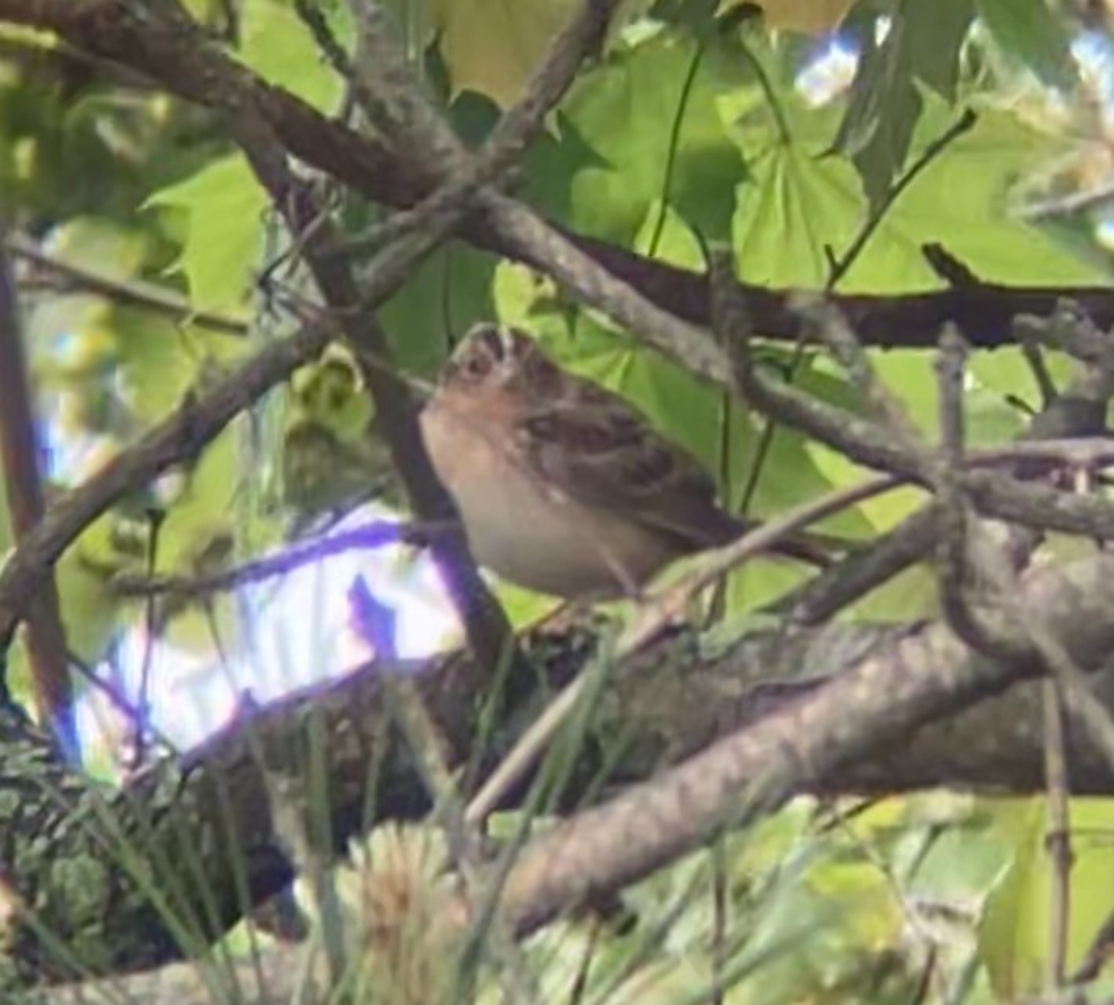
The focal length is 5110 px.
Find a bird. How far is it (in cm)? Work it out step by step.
Location: (567, 473)
Endpoints: (436, 391), (828, 561)
Apparent size = √((828 - 436)² + (561 - 391)²) = 427 px
Actual size ≈ 13.1 cm
Distance from the camera = focal length · actual size / apparent size = 5110 · 13.1 / 427 = 156.8 cm
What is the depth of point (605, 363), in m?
1.417
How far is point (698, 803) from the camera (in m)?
1.065
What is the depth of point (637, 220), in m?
1.372
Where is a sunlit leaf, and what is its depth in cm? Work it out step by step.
Location: (219, 231)
Endpoints: (217, 160), (220, 308)
Apparent size = √((220 - 217)² + (308 - 160)²) = 148 px
Actual size ≈ 4.0 cm
Distance from the camera = focal length · actual size / apparent size = 5110 · 4.0 / 148 = 138.1 cm
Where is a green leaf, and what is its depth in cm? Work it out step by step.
Location: (923, 211)
Endpoints: (740, 195), (1105, 274)
Apparent size = √((1105 - 740)² + (274 - 195)²) = 373 px
Actual size ≈ 10.2 cm
Distance from the camera = focal length · actual size / apparent size = 5110 · 10.2 / 373 = 139.7 cm
